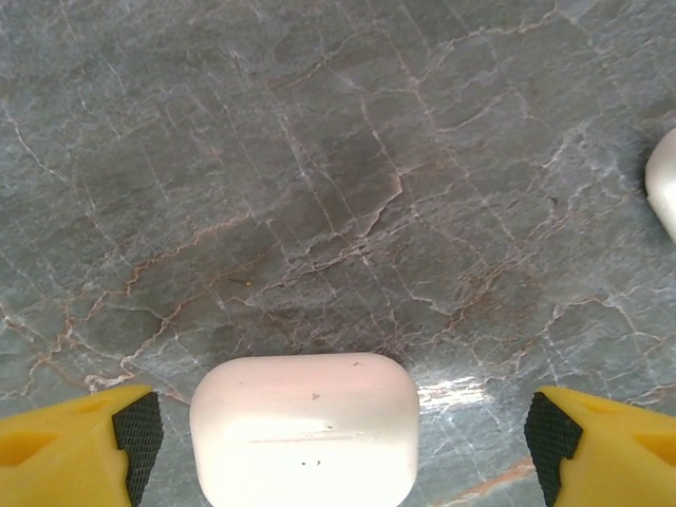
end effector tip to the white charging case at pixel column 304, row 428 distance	1.4 cm
